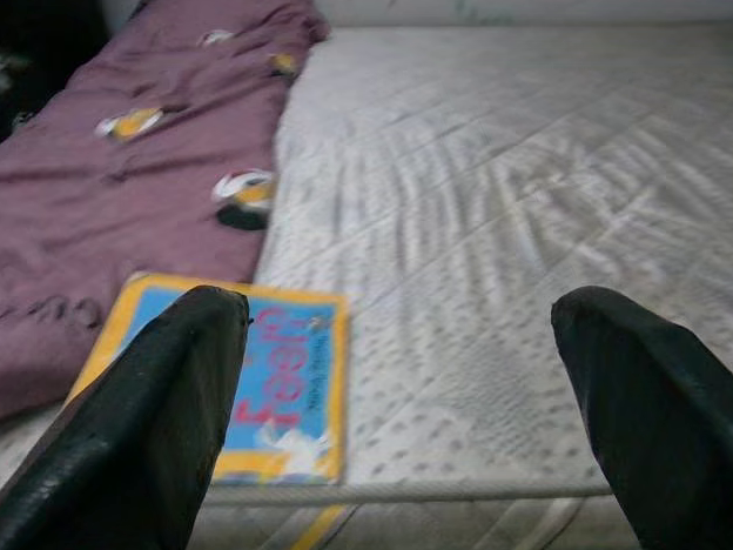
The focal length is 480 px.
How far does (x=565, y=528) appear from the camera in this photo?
29.9cm

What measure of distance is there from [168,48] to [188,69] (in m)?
0.193

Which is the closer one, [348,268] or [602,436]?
[602,436]

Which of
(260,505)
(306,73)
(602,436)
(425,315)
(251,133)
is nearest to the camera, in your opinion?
(602,436)

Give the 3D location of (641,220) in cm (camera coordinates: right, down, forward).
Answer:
(31.4, -6.2, 54.5)

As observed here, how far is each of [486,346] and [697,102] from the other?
755 millimetres

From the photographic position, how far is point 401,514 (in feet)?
0.983

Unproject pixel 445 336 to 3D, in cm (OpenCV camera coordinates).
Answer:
(6.7, 5.3, 40.7)

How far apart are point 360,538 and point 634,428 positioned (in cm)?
26.9

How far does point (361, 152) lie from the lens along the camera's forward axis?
693 mm

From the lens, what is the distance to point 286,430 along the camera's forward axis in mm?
329

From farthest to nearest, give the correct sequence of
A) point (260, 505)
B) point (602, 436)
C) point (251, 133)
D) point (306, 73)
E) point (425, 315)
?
point (306, 73) > point (251, 133) > point (425, 315) > point (260, 505) > point (602, 436)

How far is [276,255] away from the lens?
50.2cm

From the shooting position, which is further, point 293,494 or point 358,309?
point 358,309

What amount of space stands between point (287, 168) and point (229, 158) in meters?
0.077

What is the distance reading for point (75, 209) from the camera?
0.533 m

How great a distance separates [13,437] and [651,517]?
39.9 cm

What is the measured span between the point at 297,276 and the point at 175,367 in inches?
16.20

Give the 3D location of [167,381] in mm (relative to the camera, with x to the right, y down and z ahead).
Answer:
(-26, 14, 64)

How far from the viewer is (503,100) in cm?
85.7

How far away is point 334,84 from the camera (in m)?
0.938

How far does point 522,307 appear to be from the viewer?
1.421 ft

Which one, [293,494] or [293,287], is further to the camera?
[293,287]
